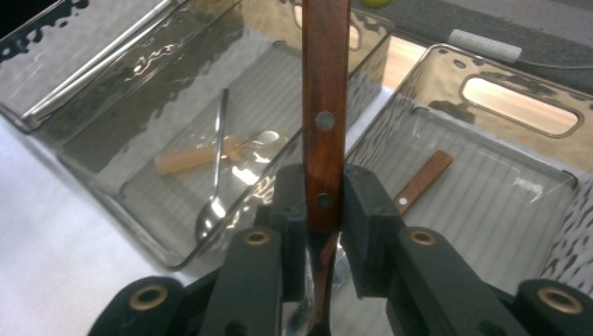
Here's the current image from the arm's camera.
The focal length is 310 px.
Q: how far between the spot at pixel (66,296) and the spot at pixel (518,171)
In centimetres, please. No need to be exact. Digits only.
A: 41
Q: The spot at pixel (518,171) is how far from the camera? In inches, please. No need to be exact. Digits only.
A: 10
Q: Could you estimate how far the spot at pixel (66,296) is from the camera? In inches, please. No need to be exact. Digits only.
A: 10
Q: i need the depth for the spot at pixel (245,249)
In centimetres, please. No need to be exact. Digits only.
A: 6
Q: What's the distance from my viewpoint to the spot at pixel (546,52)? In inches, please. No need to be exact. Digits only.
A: 45
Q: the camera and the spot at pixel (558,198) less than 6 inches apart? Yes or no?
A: no
